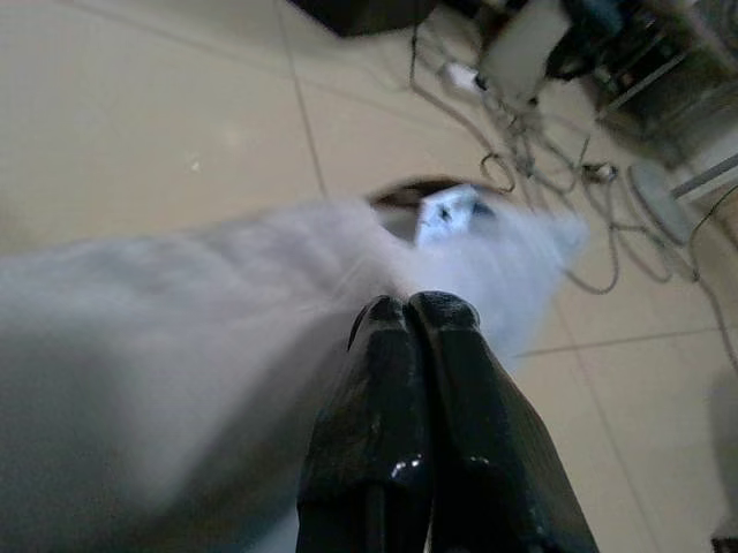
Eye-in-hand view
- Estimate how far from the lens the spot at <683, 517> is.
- Approx. 980 millimetres.
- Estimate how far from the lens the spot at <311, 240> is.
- Approx. 127 millimetres.
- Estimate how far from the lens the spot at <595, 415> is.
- Approx. 948 millimetres.
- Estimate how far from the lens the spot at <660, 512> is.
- Approx. 937 millimetres.
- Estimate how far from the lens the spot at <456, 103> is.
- Approx. 1185 millimetres.
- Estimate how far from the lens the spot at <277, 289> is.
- Approx. 120 millimetres.
